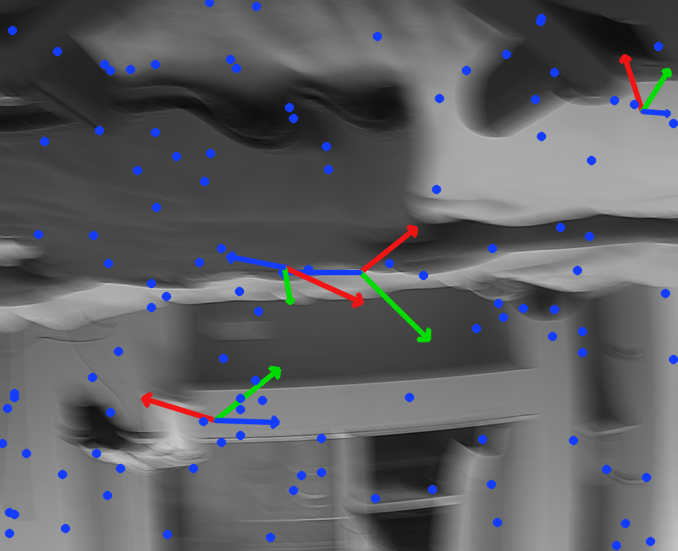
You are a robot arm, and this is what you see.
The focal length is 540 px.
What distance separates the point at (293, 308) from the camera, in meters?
2.61
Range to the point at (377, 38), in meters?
0.22
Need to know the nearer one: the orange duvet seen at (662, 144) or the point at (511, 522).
orange duvet seen at (662, 144)
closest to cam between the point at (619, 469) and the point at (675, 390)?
point at (675, 390)
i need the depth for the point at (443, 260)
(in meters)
0.64
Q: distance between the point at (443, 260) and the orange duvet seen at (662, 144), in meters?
0.39
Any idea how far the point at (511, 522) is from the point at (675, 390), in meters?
0.93
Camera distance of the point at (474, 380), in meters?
2.13
